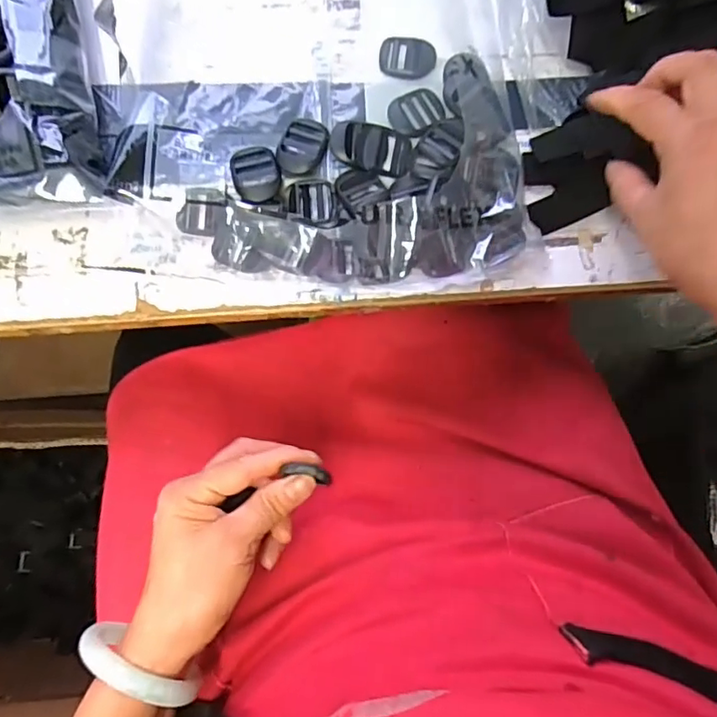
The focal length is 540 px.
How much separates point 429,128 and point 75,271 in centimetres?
25.6

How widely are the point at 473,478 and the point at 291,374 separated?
0.17 meters

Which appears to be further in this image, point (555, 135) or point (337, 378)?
point (337, 378)

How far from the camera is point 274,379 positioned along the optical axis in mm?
462

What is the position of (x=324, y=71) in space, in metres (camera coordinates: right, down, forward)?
(-0.024, -0.205, 0.389)

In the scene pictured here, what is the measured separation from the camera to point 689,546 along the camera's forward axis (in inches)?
14.50

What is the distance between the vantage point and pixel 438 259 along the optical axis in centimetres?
35.2

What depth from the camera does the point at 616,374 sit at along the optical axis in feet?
2.95

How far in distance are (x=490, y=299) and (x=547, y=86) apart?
16.4 centimetres

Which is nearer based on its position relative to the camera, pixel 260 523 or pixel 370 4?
pixel 260 523

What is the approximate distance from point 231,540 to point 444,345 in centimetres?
25.6

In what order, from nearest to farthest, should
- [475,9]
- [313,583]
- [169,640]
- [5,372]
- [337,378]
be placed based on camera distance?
[169,640], [313,583], [475,9], [337,378], [5,372]

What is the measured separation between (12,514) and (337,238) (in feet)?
2.58

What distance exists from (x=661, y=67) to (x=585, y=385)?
225 mm

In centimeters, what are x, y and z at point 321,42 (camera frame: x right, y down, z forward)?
(-2.6, -22.7, 39.0)

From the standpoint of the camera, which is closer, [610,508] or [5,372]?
[610,508]

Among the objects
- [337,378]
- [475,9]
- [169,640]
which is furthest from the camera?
[337,378]

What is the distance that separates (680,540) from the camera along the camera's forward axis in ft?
1.21

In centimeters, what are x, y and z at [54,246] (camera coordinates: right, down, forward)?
(-19.9, -7.4, 35.6)

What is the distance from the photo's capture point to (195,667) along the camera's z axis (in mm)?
327

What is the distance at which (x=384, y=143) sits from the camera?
0.37 meters

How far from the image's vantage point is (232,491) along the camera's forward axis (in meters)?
0.31

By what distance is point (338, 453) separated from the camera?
17.87 inches
